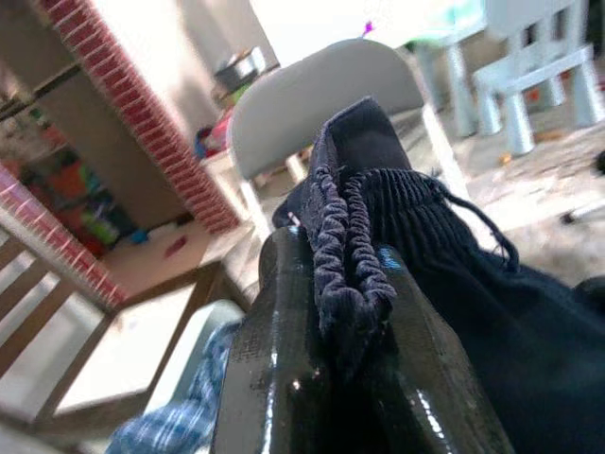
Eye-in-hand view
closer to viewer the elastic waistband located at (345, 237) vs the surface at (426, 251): elastic waistband located at (345, 237)
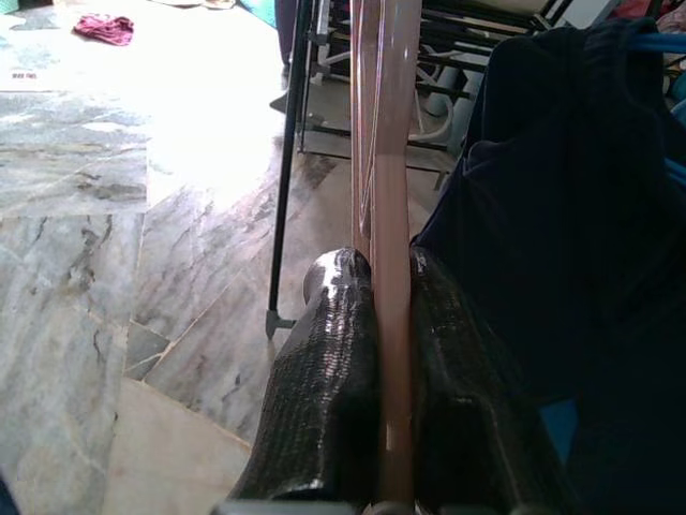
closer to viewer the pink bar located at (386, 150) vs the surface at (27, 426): pink bar located at (386, 150)
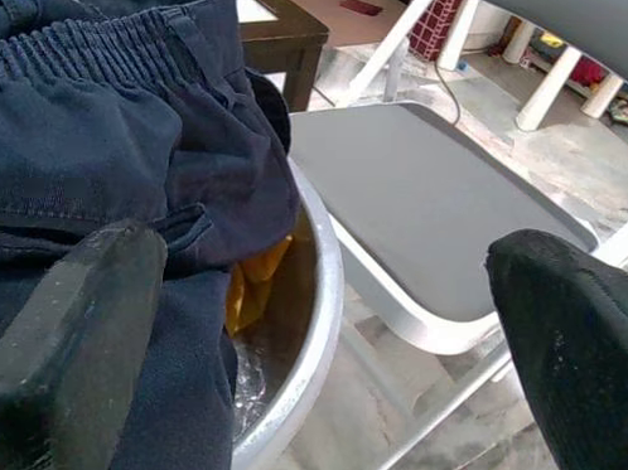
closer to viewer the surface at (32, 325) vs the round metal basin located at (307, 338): surface at (32, 325)
